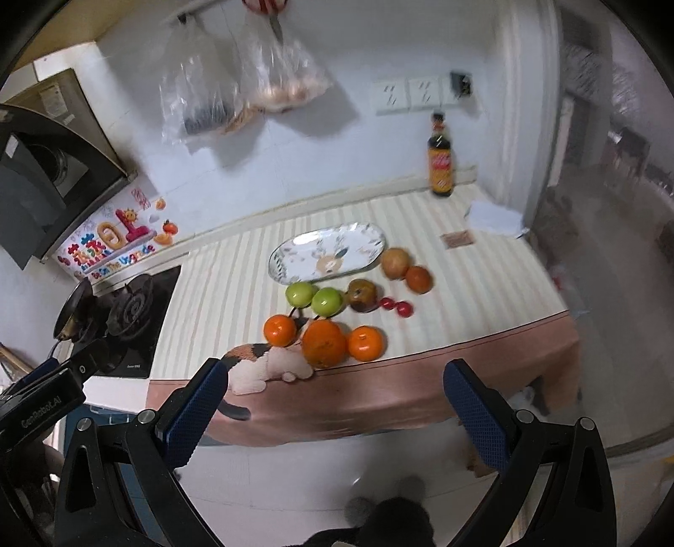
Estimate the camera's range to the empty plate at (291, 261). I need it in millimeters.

I'd say 634 mm.

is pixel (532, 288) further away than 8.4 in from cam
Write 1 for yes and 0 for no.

1

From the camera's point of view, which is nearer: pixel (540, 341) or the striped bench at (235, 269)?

Pixel (540, 341) is nearer.

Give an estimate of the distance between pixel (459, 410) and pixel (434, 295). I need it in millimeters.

Approximately 429 mm.

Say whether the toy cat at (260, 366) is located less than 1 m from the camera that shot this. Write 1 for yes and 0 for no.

1

